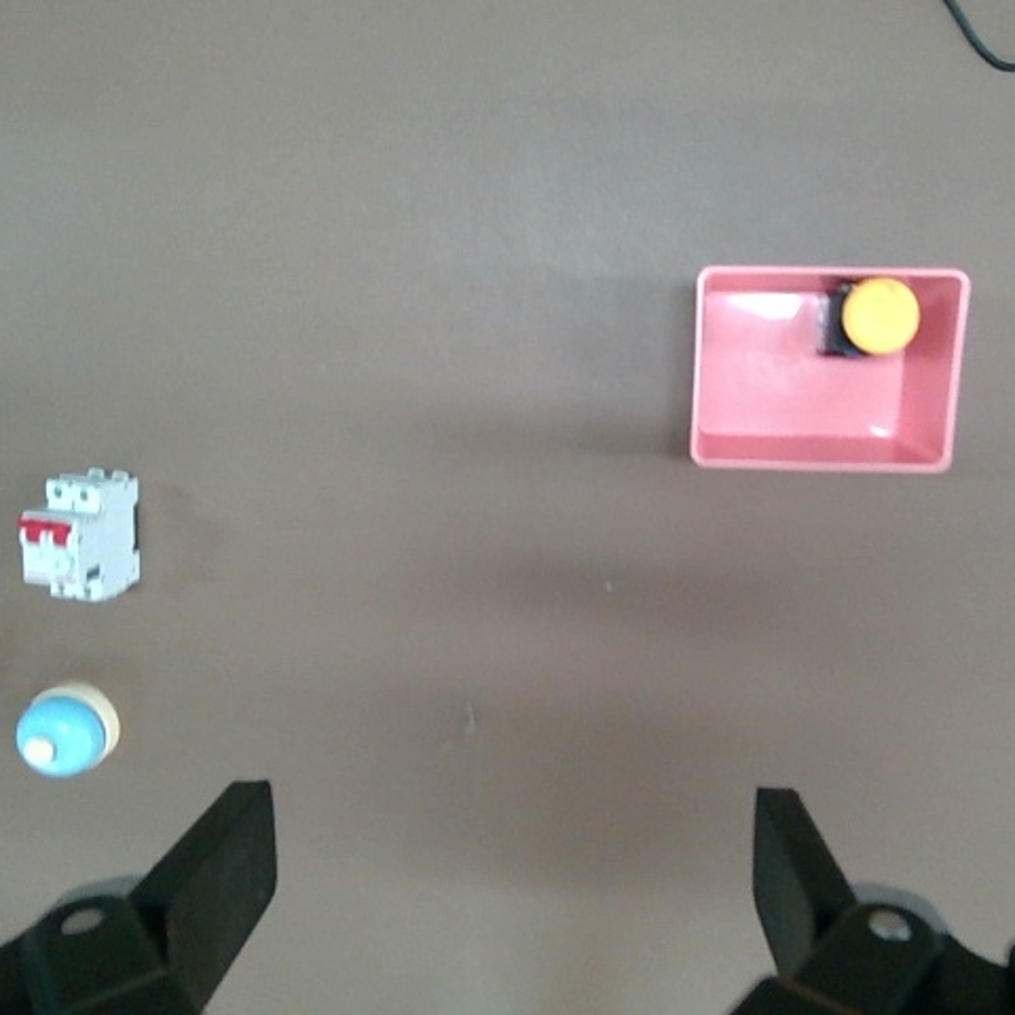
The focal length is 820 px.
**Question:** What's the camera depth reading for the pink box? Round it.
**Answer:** 52 cm

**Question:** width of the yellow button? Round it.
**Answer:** 4 cm

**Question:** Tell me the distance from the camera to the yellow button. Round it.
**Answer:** 45 cm

